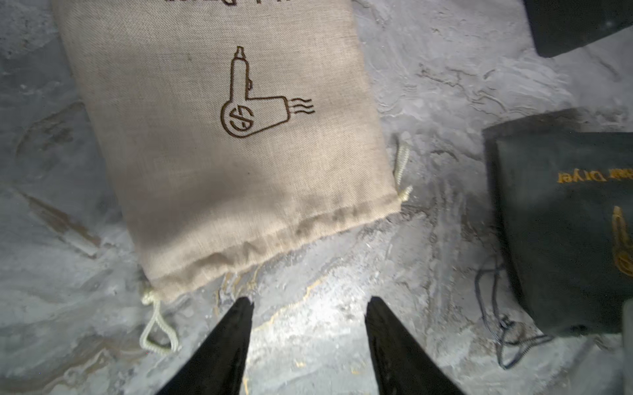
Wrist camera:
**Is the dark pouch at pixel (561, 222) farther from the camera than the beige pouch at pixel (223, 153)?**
yes

